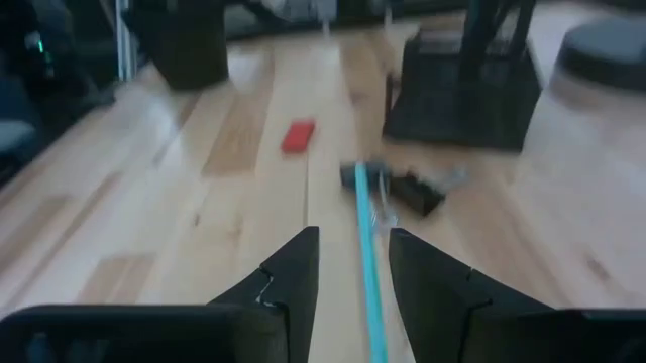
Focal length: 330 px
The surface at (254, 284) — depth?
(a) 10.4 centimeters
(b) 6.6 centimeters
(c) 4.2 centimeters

(b)

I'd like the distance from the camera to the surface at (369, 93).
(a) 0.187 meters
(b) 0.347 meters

(b)

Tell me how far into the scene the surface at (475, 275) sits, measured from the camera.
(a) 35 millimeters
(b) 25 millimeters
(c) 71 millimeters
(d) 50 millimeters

(c)

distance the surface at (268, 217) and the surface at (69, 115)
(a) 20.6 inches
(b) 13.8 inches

(b)

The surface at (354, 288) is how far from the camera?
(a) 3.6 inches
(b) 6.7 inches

(b)

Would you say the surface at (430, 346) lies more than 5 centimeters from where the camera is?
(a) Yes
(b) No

(a)

